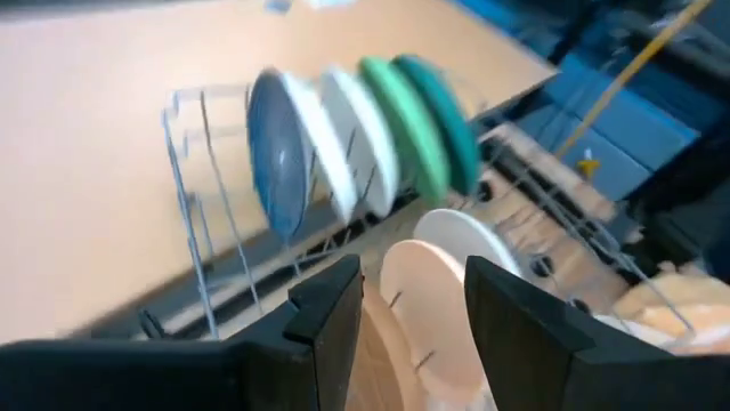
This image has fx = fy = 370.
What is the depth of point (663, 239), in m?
0.621
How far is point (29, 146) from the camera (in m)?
0.551
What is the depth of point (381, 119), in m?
0.435
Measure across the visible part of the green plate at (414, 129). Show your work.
True span ~ 19.5 cm
Edge pixels: (380, 58), (442, 201)
Span in pixels = sqrt((442 - 380)**2 + (201 - 58)**2) = 156 px
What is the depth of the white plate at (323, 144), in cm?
41.2
